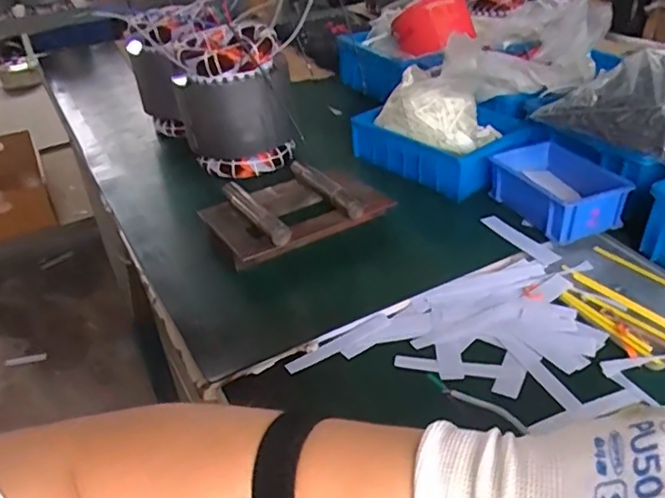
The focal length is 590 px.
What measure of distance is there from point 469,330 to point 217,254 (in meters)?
0.291

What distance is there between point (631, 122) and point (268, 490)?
0.560 meters

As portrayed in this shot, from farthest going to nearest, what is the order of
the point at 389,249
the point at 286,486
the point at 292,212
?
the point at 292,212 → the point at 389,249 → the point at 286,486

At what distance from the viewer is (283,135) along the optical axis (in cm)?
84.6

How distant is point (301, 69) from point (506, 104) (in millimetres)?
484

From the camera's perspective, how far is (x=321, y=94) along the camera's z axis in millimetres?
1164

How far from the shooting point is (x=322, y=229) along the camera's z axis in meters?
0.661

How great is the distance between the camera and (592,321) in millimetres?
553

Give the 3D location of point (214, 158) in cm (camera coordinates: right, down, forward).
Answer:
(-17.2, -13.2, 85.3)

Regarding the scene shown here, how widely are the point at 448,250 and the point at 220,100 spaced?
0.368 meters

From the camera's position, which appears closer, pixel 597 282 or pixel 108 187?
pixel 597 282

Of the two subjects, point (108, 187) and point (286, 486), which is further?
point (108, 187)

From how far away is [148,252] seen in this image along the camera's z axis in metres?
0.689

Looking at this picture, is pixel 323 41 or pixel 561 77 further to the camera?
pixel 323 41

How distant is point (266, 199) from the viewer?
2.367 feet

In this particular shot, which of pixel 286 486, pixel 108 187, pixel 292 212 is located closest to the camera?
pixel 286 486

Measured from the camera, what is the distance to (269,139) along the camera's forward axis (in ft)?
2.767

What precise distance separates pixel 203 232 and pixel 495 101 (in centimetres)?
44.4

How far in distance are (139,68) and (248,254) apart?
494 millimetres

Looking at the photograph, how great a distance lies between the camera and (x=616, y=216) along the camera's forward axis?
652mm

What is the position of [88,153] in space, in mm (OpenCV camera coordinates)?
(-408, -160, 985)

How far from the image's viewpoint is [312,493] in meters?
0.251

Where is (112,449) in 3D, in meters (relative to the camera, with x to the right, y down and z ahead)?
(-0.111, 0.101, 0.297)
